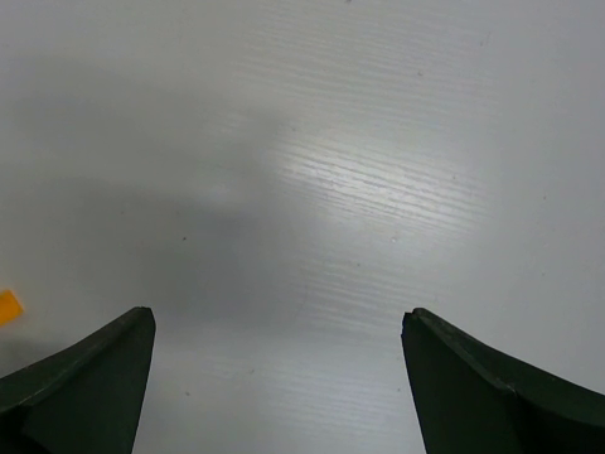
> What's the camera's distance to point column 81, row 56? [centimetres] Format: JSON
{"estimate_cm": 26.3}
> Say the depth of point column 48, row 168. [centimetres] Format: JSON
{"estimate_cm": 26.9}
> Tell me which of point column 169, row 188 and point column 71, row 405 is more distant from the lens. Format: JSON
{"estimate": "point column 169, row 188"}
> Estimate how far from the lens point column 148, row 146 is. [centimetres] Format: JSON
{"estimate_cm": 27.2}
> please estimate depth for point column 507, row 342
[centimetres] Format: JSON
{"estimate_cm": 30.5}
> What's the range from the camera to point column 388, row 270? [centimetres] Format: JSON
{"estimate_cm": 29.3}
